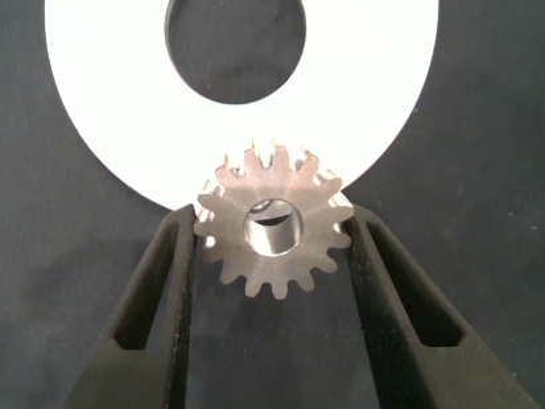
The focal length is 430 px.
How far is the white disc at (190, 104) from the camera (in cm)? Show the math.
True size ≈ 12.7 cm
Opposite edges: (64, 104), (415, 104)
Size in pixels = 415 - 64 = 351 px
Distance from the camera = focal length * true size / size in pixels = 430 * 12.7 / 351 = 15.6 cm
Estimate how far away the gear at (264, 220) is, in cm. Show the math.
True size ≈ 3.7 cm
Opposite edges: (198, 214), (340, 227)
Size in pixels = sqrt((340 - 198)^2 + (227 - 214)^2) = 143 px
Distance from the camera = focal length * true size / size in pixels = 430 * 3.7 / 143 = 11.1 cm
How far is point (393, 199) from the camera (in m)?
0.166
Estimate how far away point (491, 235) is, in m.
0.167
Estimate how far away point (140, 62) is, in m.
0.152
